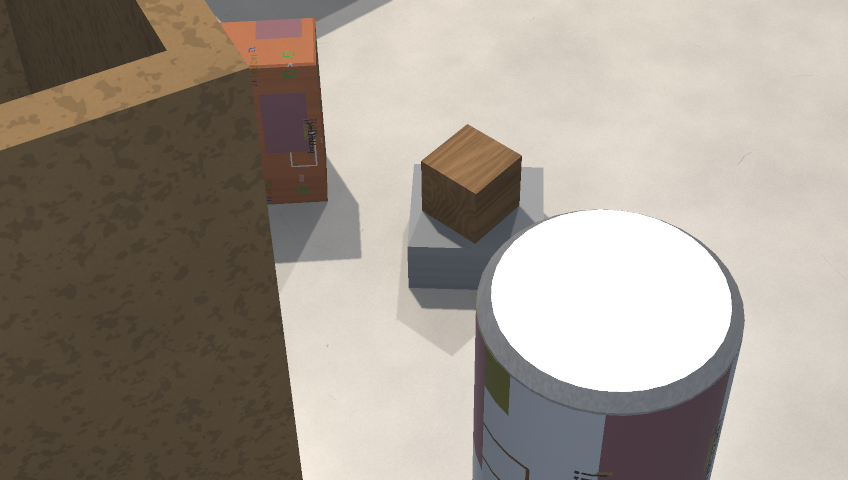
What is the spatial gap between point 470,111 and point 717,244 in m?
0.121

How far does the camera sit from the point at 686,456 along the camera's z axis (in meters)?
0.408

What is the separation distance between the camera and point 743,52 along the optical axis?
644 millimetres

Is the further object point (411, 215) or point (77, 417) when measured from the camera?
point (411, 215)

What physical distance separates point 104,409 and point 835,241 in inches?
12.60

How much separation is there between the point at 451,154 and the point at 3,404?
0.233m

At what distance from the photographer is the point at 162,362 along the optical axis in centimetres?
35.3

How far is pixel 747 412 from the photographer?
1.681 feet

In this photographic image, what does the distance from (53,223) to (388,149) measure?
1.005 feet

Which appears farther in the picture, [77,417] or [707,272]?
[707,272]

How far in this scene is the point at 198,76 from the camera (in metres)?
0.302

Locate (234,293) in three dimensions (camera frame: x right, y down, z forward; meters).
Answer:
(-0.045, 0.013, 0.348)

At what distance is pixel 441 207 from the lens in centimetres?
53.8

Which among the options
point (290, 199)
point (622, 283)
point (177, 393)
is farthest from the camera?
point (290, 199)

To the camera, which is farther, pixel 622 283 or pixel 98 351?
pixel 622 283

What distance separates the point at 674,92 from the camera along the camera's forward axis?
24.67 inches

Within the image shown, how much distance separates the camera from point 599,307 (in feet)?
1.319

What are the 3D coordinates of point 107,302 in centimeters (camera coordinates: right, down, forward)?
(-7.1, 1.4, 33.0)

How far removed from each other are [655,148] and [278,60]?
0.544ft

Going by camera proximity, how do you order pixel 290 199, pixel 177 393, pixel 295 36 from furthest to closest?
pixel 290 199
pixel 295 36
pixel 177 393

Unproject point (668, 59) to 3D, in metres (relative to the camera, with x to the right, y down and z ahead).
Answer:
(0.107, -0.079, 0.641)

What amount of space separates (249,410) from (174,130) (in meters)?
0.102

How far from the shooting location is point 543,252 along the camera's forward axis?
0.416 m
